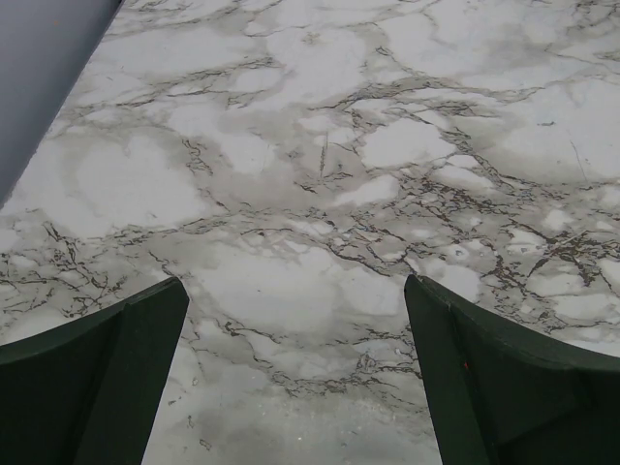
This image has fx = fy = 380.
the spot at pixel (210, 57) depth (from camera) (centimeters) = 30.9
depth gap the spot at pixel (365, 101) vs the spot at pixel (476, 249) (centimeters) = 6.2
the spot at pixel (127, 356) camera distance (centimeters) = 10.1
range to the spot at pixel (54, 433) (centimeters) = 7.2
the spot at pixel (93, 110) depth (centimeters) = 29.2
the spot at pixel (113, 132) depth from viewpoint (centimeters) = 27.7
